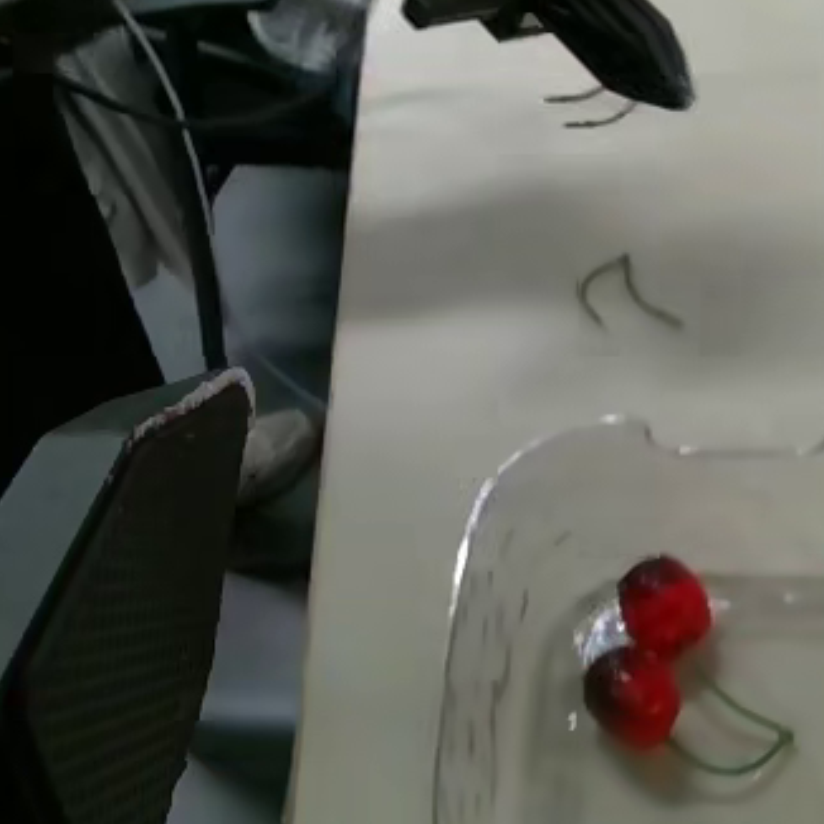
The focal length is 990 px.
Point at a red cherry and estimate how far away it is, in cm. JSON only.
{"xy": [663, 600], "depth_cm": 31.7}
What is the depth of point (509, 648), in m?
0.338
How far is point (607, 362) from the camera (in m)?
0.409
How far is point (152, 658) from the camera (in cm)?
7.3
